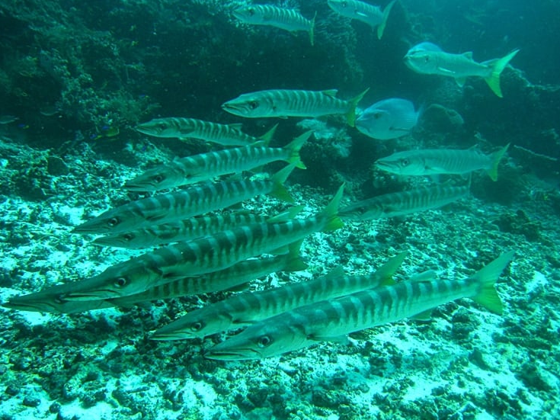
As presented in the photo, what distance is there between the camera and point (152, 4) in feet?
33.8

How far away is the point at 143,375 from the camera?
3.38 meters

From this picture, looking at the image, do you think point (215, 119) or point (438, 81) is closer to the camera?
point (215, 119)

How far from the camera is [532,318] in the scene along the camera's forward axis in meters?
5.68

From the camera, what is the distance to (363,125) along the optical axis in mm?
6729

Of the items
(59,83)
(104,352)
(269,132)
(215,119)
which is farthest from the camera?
(215,119)

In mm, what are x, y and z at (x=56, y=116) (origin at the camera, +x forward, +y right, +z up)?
(7467, -5161, 2166)

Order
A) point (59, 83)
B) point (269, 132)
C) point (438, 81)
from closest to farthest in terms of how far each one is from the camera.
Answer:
point (269, 132) → point (59, 83) → point (438, 81)

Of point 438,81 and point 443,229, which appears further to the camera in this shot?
point 438,81

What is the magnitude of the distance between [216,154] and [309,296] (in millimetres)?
2843

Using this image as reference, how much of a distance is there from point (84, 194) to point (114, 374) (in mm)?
4094

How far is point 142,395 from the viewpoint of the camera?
3.18 m

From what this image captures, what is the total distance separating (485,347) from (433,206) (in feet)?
8.28

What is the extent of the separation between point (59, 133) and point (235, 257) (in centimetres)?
638

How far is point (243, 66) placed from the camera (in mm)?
10056

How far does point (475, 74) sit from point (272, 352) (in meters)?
8.41

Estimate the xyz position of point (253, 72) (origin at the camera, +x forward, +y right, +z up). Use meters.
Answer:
(10.28, -0.85, 4.39)

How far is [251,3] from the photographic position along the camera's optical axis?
12557 mm

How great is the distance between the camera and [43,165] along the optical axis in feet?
20.9

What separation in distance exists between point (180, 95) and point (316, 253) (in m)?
6.72

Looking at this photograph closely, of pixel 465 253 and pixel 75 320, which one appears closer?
pixel 75 320

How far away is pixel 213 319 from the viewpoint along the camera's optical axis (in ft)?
10.1

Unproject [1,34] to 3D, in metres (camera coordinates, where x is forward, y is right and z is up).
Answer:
(7.69, -6.62, 4.17)
